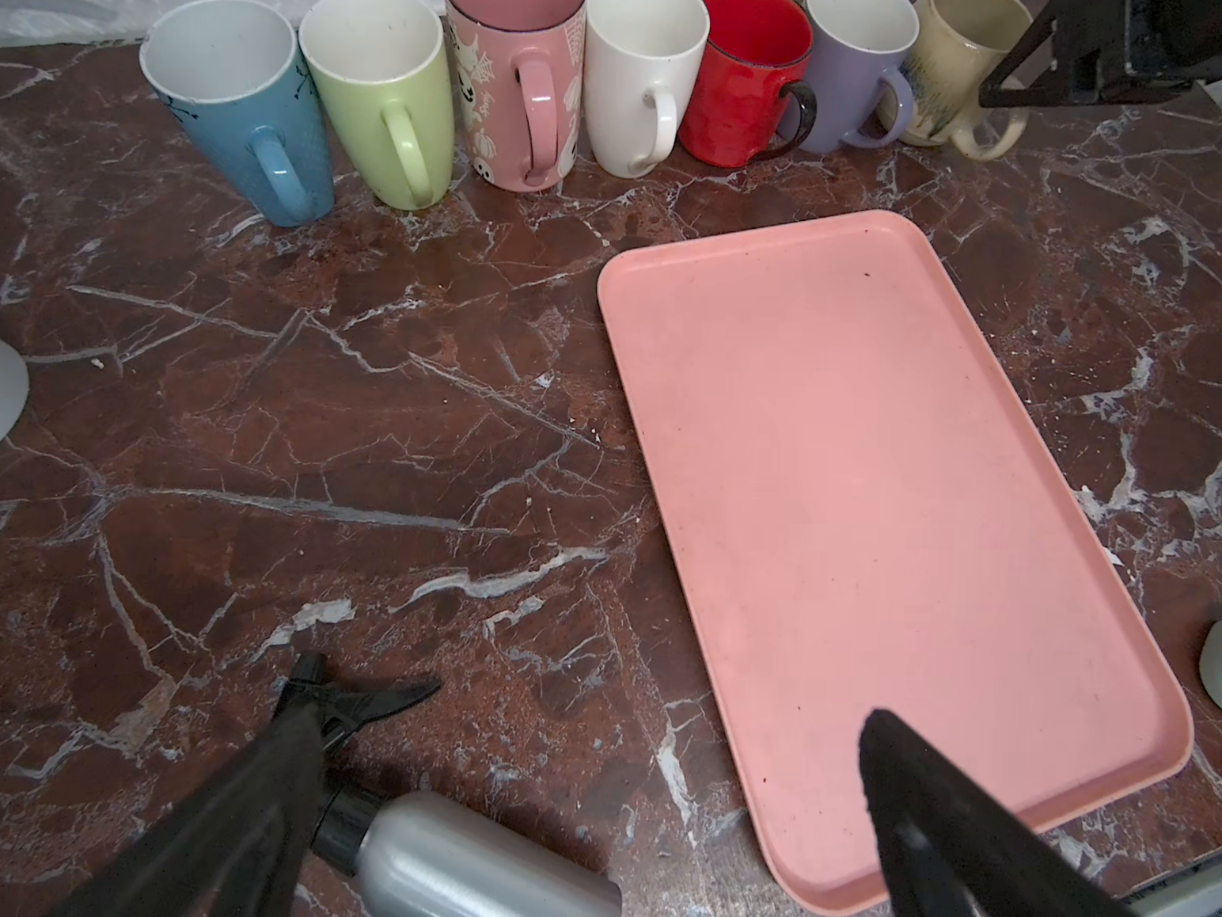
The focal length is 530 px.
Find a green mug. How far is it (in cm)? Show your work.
Location: (370, 34)
Endpoints: (330, 118), (448, 74)
Size in pixels = sqrt((448 - 330)**2 + (118 - 74)**2) = 126 px
Physical size ~ 7.7 cm
Distance from the camera = focal length * physical size / size in pixels = 530 * 7.7 / 126 = 32.4 cm
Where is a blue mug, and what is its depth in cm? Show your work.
Location: (222, 63)
Endpoints: (198, 148), (307, 68)
Size in pixels = sqrt((307 - 198)**2 + (148 - 68)**2) = 135 px
Physical size ~ 7.7 cm
Distance from the camera = focal length * physical size / size in pixels = 530 * 7.7 / 135 = 30.2 cm
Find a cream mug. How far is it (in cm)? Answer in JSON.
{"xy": [976, 20], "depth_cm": 43.8}
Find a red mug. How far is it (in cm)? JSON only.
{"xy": [760, 43], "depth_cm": 42.0}
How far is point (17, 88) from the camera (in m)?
0.410
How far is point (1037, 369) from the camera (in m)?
0.402
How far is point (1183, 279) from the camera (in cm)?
44.9
